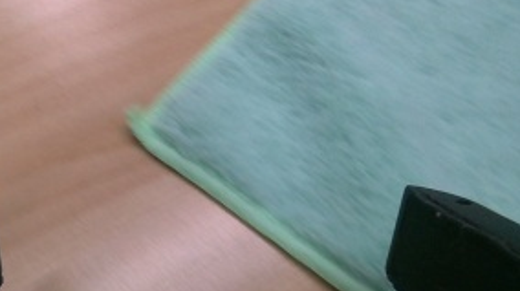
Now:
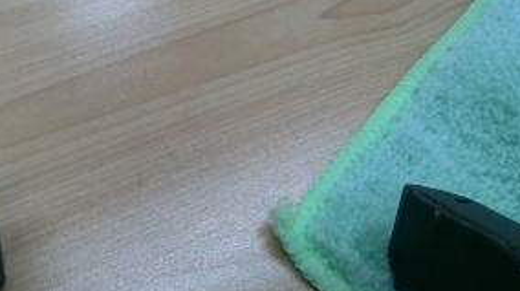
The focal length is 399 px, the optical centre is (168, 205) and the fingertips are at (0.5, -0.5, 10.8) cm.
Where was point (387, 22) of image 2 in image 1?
out of view
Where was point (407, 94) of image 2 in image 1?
[229, 33]
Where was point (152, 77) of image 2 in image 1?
[48, 40]
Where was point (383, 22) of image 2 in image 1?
out of view
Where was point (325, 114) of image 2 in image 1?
[170, 51]
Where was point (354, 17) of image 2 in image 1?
out of view
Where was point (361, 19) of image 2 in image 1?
out of view
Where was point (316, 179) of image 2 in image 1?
[159, 93]
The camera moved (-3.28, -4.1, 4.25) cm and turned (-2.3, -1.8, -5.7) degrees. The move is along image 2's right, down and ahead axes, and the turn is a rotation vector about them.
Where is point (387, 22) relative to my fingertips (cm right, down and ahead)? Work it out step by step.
In image 1: out of view, so can't triangulate
Estimated depth ~ 13.1 cm
Right of the camera = (x - centre x) * depth / focal length = (387 - 168) * 13.1 / 399 = 7.2 cm
Down from the camera = (y - centre y) * depth / focal length = (22 - 205) * 13.1 / 399 = -6.0 cm
Offset = (right, down, depth) - fingertips = (7.2, -6.0, 13.1) - (0.5, -0.5, 10.8) = (6.7, -5.5, 2.3) cm
Between the fingers? no
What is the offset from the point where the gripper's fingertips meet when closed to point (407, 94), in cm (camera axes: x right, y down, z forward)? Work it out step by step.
In image 1: (229, 33)
Lens distortion: small
Without the rotation = (229, 33) rotated by (2.3, 1.8, 5.7) degrees = (261, 20)
Disparity in x = 261 - 407 = -146 px
Pixels from centre = 261 - 168 = 93 px
Depth = (focal length * move right - pixels from centre * move ahead) / disparity = (399 * (-3.28) - 93 * 4.25) / (-146) = (-1308.72 - 395.25) / (-146) = -1703.97 / (-146) = 11.7 cm
Right of the camera = (x - centre x) * depth / focal length = (407 - 168) * 11.7 / 399 = 7.0 cm
Down from the camera = (y - centre y) * depth / focal length = (94 - 205) * 11.7 / 399 = -3.3 cm
Offset = (right, down, depth) - fingertips = (7.0, -3.3, 11.7) - (0.5, -0.5, 10.8) = (6.5, -2.8, 0.9) cm
Between the fingers? no
